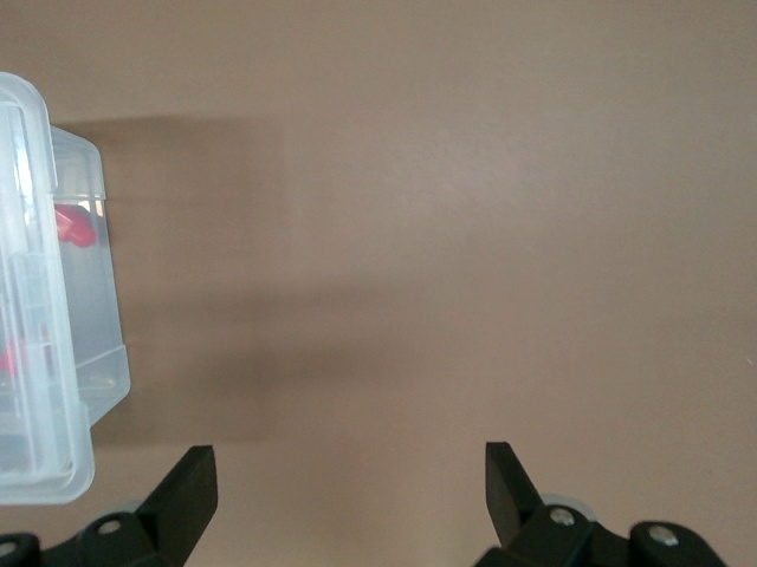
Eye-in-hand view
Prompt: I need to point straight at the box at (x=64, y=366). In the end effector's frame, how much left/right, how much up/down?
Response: Left by 28.8 centimetres / down by 4.8 centimetres

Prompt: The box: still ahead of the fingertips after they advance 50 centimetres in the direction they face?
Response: No

